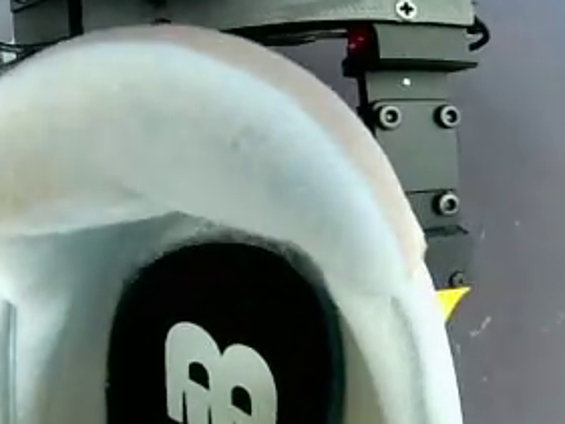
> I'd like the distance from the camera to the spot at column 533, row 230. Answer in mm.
Approximately 152 millimetres.
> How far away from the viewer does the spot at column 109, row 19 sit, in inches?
Approximately 2.9 inches.
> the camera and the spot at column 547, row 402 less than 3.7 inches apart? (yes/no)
No.
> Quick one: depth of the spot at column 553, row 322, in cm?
Approximately 14.1 centimetres.
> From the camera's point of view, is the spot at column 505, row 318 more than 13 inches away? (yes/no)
No.
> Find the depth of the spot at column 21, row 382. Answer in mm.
Approximately 56 millimetres.
